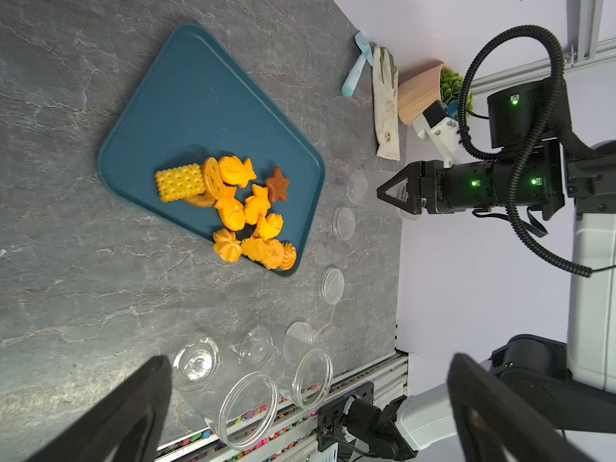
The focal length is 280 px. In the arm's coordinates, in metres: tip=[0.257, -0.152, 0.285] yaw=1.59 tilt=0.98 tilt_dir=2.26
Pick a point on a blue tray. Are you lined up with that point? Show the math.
Blue tray: at (198, 111)
Where the gripper would land, going straight down: (94, 286)
Error right in the image ~ 0.095 m
Error up in the image ~ 0.187 m
Image right, in the arm's axes = (cos(yaw), sin(yaw)) = (cos(1.59), sin(1.59)) = (-0.019, 1.000)
Image up, in the arm's axes = (-sin(yaw), cos(yaw)) = (-1.000, -0.019)
Move = error right * image right + error up * image up = 0.095 * (-0.019, 1.000) + 0.187 * (-1.000, -0.019) = (-0.189, 0.091) m
Goal = tip + move = (0.257, -0.152) + (-0.189, 0.091) = (0.068, -0.061) m
Distance to move = sqrt((-0.189)**2 + 0.091**2) = 0.210 m
Lined up (within 0.02 m)? 0.210 >= 0.02, so no
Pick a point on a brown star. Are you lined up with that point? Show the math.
Brown star: at (276, 182)
Where the gripper would land, going straight down: (94, 286)
Error right in the image ~ 0.209 m
Error up in the image ~ 0.118 m
Image right, in the arm's axes = (cos(yaw), sin(yaw)) = (cos(1.59), sin(1.59)) = (-0.019, 1.000)
Image up, in the arm's axes = (-sin(yaw), cos(yaw)) = (-1.000, -0.019)
Move = error right * image right + error up * image up = 0.209 * (-0.019, 1.000) + 0.118 * (-1.000, -0.019) = (-0.122, 0.207) m
Goal = tip + move = (0.257, -0.152) + (-0.122, 0.207) = (0.135, 0.055) m
Distance to move = sqrt((-0.122)**2 + 0.207**2) = 0.240 m
Lined up (within 0.02 m)? 0.240 >= 0.02, so no
